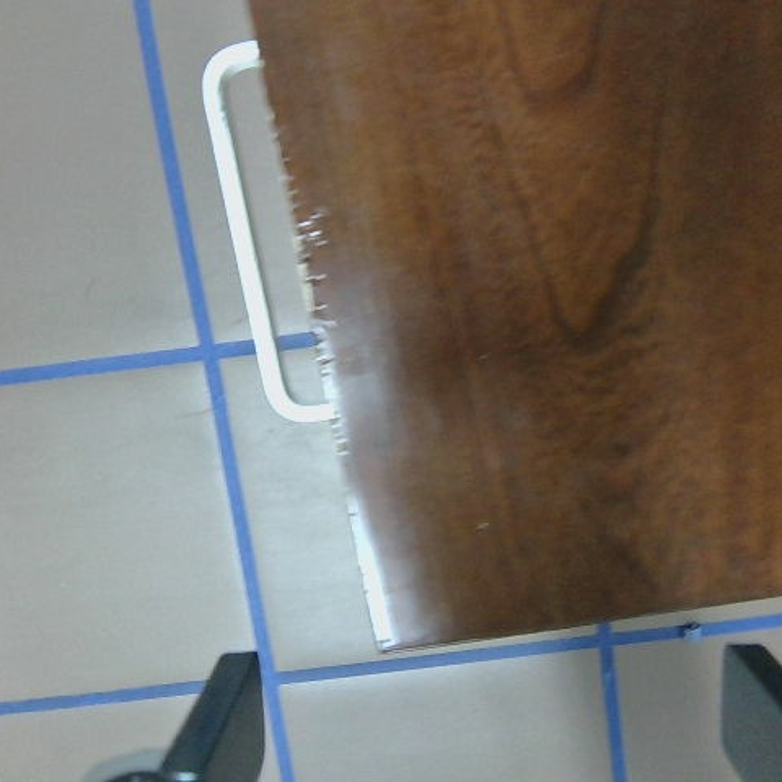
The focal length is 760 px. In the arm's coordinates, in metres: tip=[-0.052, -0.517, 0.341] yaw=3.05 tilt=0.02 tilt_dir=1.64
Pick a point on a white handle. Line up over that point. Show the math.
White handle: pixel (237, 57)
Where the gripper would land: (461, 494)
Offset right in the image ≈ -0.129 m
Offset up in the image ≈ 0.227 m
Image right, in the arm's axes = (cos(yaw), sin(yaw)) = (cos(3.05), sin(3.05)) = (-0.996, 0.091)
Image up, in the arm's axes = (-sin(yaw), cos(yaw)) = (-0.091, -0.996)
Move = offset right · image right + offset up · image up = -0.129 · (-0.996, 0.091) + 0.227 · (-0.091, -0.996) = (0.108, -0.238) m
Target = tip + move = (-0.052, -0.517) + (0.108, -0.238) = (0.056, -0.755) m
Distance to move = √(0.108² + (-0.238)²) = 0.261 m
Lined up to begin with (within 0.02 m)? 0.261 ≥ 0.02, so no
